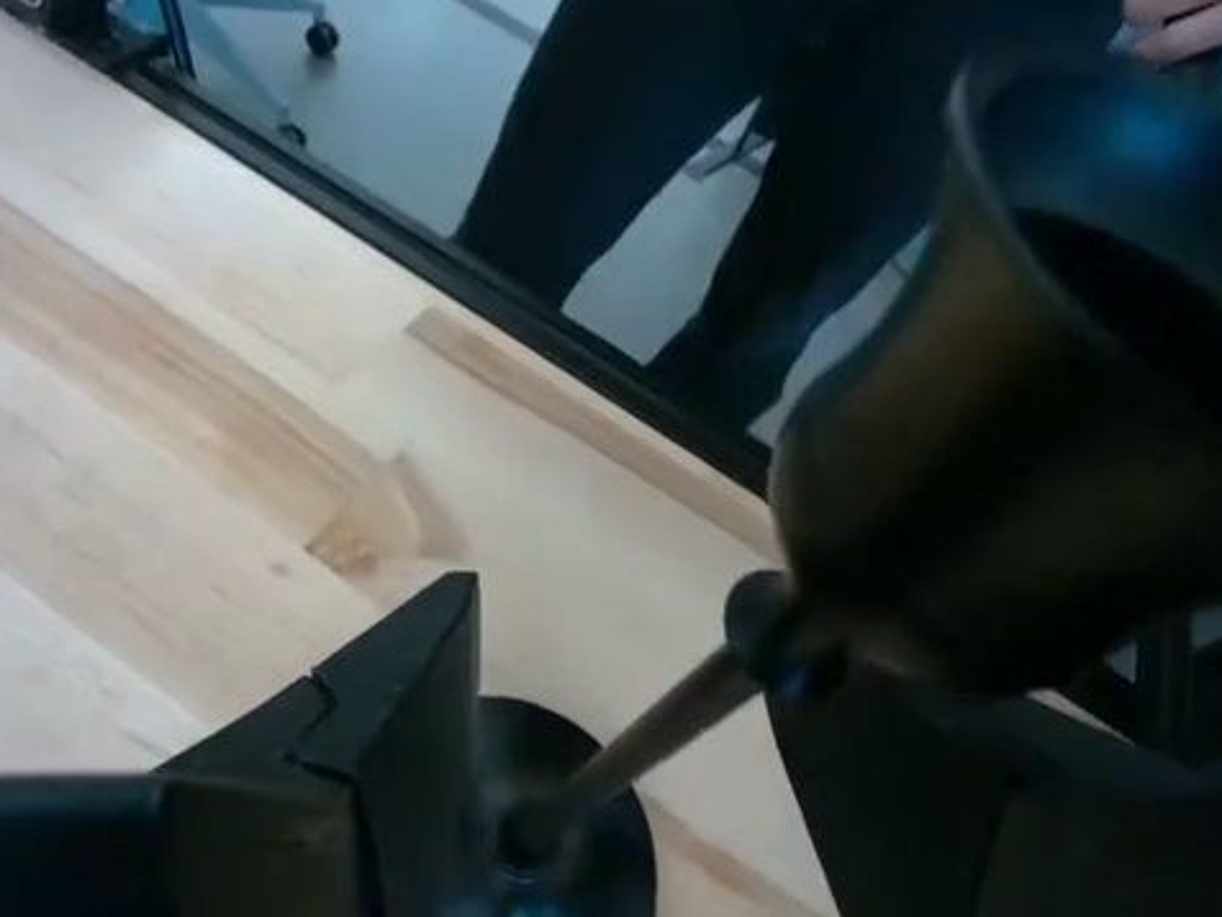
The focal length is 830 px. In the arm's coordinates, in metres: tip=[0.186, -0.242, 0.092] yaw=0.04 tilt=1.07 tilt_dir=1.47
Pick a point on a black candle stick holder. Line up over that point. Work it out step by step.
Black candle stick holder: pixel (1053, 432)
Going straight down, the gripper lands at: (478, 841)
Offset right in the image: about 0.012 m
Offset up in the image: about -0.018 m, after correcting for the viewing angle (in raw pixels, the point is above the landing spot)
Image right, in the arm's axes = (cos(yaw), sin(yaw)) = (cos(0.04), sin(0.04)) = (0.999, 0.040)
Image up, in the arm's axes = (-sin(yaw), cos(yaw)) = (-0.040, 0.999)
Move = offset right * image right + offset up * image up = 0.012 * (0.999, 0.040) + (-0.018) * (-0.040, 0.999) = (0.013, -0.018) m
New position = tip + move = (0.186, -0.242) + (0.013, -0.018) = (0.199, -0.260) m
Distance to move = sqrt(0.013^2 + (-0.018)^2) = 0.022 m
Lined up before moving (within 0.02 m)? 0.022 >= 0.02, so no
